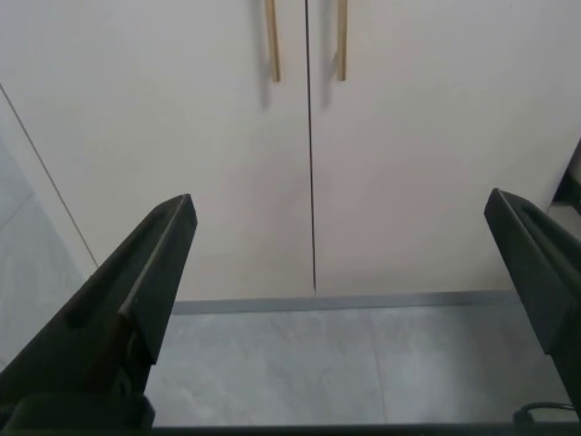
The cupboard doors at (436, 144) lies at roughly 0.533 metres from the camera.
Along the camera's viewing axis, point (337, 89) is 0.488 metres out.
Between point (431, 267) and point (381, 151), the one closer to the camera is point (381, 151).
